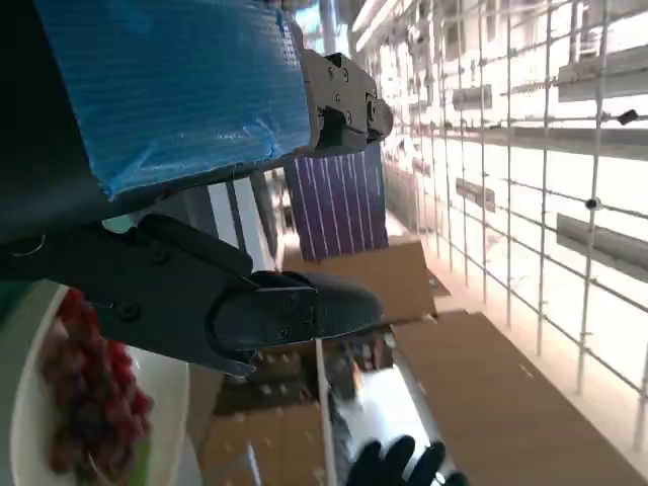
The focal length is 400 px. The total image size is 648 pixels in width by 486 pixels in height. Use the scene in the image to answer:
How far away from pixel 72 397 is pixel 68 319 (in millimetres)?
63

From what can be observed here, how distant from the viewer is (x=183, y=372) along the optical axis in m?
0.46

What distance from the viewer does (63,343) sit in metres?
0.30

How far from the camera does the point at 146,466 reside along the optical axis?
380mm

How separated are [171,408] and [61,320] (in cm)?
18.0

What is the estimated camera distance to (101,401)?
318 millimetres

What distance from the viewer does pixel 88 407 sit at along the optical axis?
1.029ft

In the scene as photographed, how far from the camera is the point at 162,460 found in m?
0.39

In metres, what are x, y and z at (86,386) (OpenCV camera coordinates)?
(-0.189, 0.113, 0.316)

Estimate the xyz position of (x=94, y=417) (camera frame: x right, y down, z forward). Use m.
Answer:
(-0.183, 0.138, 0.315)

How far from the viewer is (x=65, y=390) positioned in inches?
12.01

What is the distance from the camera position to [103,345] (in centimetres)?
32.0

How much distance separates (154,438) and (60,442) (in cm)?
12.1

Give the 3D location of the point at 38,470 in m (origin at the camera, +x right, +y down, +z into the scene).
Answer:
(-0.197, 0.156, 0.273)

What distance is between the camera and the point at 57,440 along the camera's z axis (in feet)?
0.97
